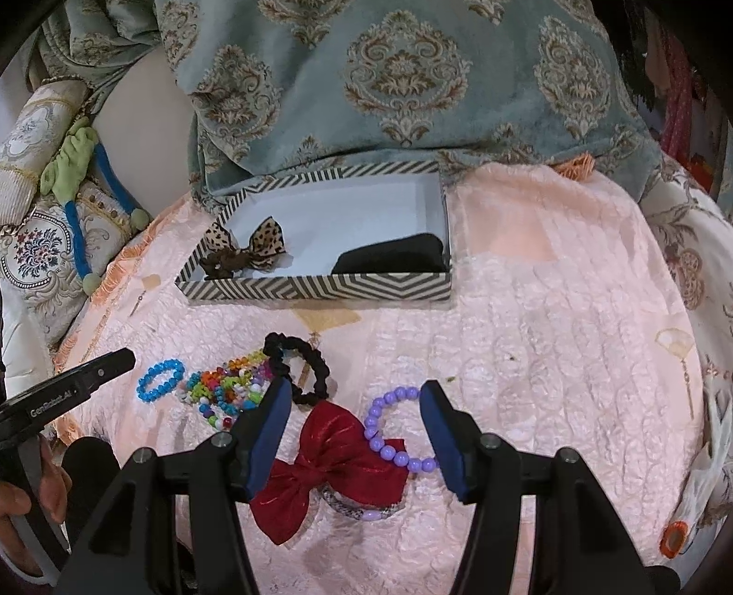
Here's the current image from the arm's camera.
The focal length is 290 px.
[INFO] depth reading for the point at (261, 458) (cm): 7
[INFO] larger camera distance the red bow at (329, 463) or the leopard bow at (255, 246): leopard bow
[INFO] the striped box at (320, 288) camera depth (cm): 26
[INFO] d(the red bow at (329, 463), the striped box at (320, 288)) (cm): 16
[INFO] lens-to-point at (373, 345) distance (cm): 23
